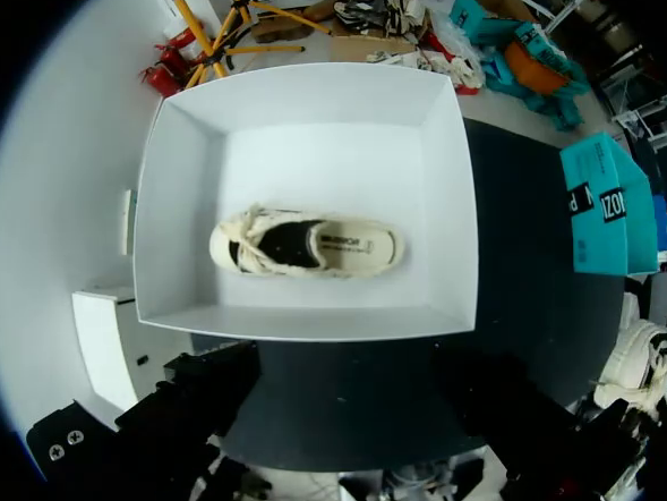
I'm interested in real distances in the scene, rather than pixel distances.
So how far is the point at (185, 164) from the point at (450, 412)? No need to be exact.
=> 62 cm
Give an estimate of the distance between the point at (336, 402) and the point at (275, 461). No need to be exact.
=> 22 cm
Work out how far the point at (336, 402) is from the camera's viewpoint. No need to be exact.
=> 33 cm
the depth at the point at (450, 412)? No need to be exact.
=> 33 cm
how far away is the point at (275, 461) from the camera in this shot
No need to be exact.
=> 33 cm
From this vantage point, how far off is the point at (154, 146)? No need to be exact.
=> 23 cm
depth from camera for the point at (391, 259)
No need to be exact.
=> 30 cm
